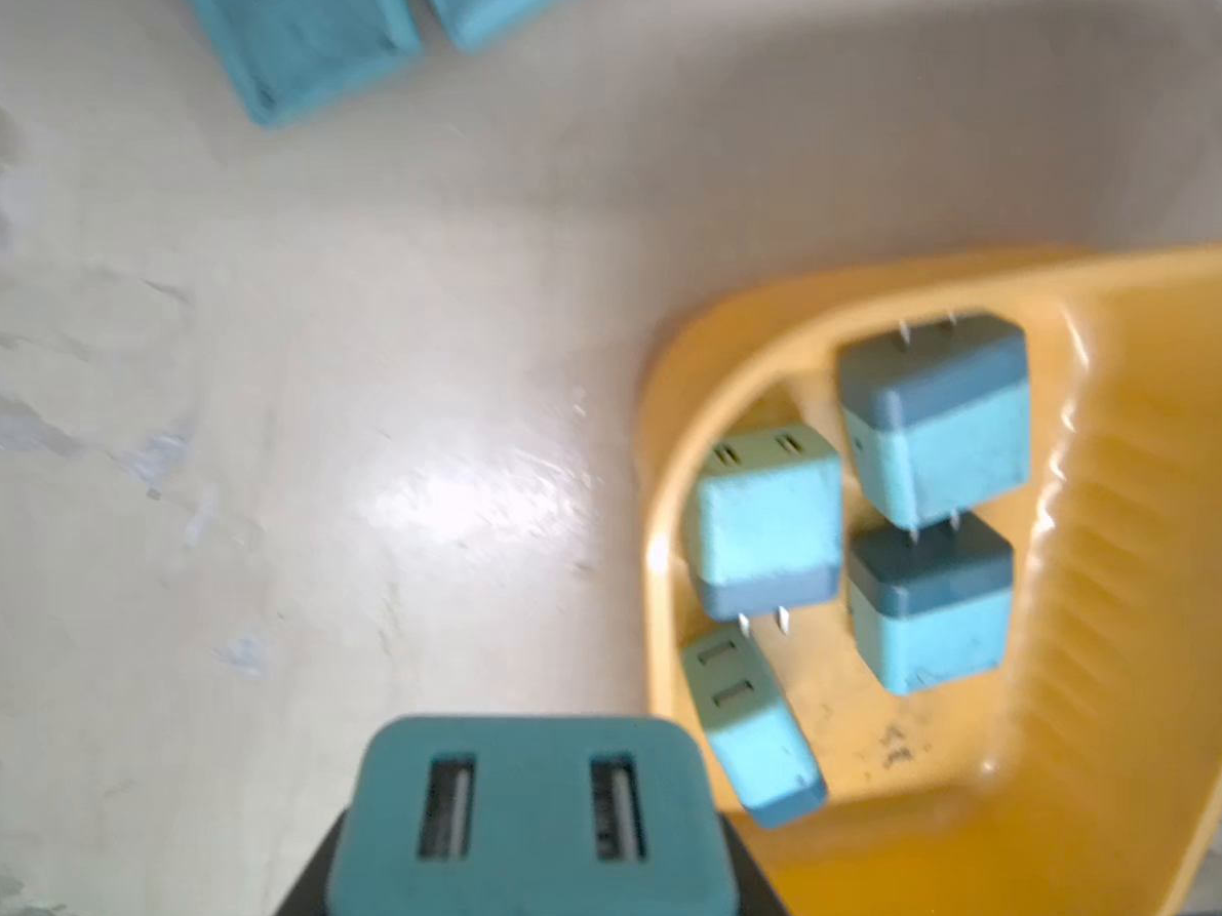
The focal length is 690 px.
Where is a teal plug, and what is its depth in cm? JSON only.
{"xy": [535, 882], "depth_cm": 6.7}
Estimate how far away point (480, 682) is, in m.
0.24
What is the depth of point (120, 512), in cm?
20.5
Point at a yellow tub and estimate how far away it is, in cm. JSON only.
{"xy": [986, 874], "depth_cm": 26.8}
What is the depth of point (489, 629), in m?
0.23
